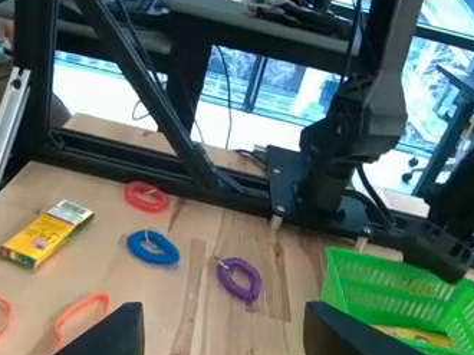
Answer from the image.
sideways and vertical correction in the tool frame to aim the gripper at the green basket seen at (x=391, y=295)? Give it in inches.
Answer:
7.3 inches right, 6.1 inches down
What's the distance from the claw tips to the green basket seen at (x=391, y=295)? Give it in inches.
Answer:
15.4 inches
